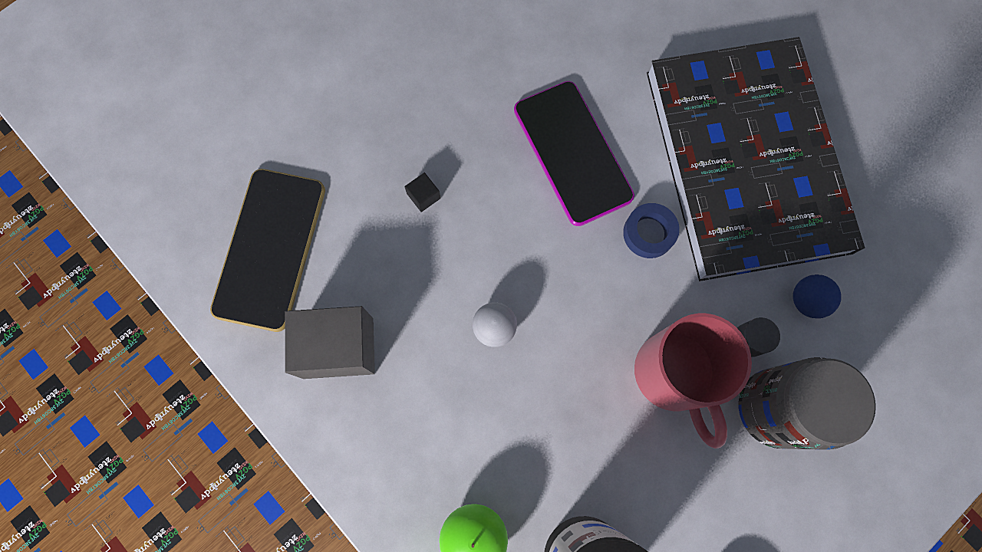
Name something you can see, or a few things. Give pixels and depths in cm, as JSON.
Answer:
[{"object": "jar", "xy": [808, 405], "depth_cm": 56.7}, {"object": "phone", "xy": [268, 250], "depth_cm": 70.7}]

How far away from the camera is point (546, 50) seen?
30.27 inches

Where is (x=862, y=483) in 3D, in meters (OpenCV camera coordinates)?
(0.351, 0.196, 0.667)

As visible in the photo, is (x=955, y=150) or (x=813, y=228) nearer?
(x=813, y=228)

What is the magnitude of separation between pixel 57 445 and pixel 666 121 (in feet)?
4.126

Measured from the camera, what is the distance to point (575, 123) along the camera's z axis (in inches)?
29.16

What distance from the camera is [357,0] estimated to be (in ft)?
2.565

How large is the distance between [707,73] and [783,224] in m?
0.176

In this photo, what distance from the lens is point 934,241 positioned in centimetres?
72.2

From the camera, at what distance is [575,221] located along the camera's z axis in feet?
2.349

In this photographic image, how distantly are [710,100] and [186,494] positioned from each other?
3.755 ft

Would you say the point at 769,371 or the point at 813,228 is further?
the point at 813,228

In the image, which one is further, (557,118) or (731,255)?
(557,118)

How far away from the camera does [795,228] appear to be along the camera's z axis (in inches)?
27.46

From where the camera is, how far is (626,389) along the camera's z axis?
0.685m

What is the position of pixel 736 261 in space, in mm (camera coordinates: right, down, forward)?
(240, -14, 689)

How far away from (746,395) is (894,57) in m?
0.417

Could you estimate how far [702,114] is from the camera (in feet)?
2.378
